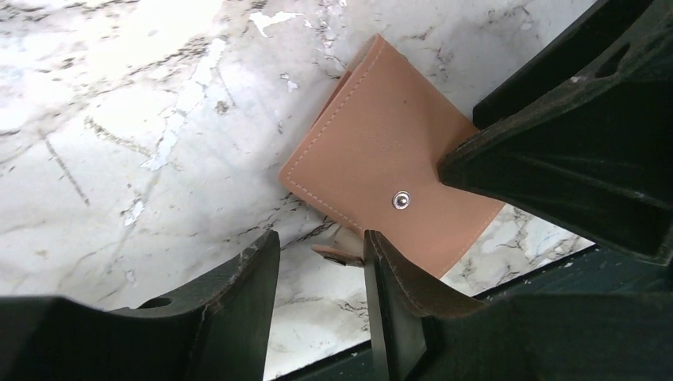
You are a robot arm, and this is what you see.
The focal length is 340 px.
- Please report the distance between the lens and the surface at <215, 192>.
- About 0.152 m from the camera.
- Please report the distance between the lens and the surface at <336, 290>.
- About 0.186 m from the camera.
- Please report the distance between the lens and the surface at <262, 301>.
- About 0.110 m from the camera.
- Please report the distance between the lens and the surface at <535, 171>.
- About 0.125 m from the camera.
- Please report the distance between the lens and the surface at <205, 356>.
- About 0.063 m from the camera.
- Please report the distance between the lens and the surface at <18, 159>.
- About 0.127 m from the camera.
